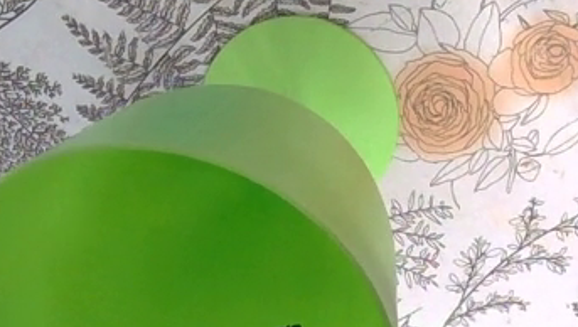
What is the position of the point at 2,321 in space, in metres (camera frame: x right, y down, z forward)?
(-0.054, 0.030, 0.142)

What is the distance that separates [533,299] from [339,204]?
19.1cm

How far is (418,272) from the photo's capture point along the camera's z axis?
291 mm

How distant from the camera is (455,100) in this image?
0.27 metres

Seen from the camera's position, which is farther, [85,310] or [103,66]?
[103,66]

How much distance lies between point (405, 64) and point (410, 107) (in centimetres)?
1.6

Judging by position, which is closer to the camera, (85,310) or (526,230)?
(85,310)

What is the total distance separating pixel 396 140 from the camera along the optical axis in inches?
10.87

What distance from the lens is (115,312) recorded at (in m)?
0.17

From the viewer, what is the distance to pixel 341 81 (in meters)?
0.27

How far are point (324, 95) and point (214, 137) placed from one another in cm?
15.7

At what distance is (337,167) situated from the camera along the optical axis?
0.14 m

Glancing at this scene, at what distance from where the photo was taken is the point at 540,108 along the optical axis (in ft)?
0.86

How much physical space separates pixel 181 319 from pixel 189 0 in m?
0.14

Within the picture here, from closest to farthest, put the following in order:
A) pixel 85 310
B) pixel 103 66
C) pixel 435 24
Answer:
pixel 85 310
pixel 435 24
pixel 103 66

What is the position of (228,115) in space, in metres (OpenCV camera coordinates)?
(-0.010, -0.008, 0.133)

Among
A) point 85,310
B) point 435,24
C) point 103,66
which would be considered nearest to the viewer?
point 85,310

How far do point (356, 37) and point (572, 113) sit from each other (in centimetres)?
8.4

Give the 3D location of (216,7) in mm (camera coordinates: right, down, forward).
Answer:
(-24, -54, 272)

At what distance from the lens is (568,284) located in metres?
0.28

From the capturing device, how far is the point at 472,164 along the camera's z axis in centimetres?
27.4

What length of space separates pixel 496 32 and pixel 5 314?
18.7cm
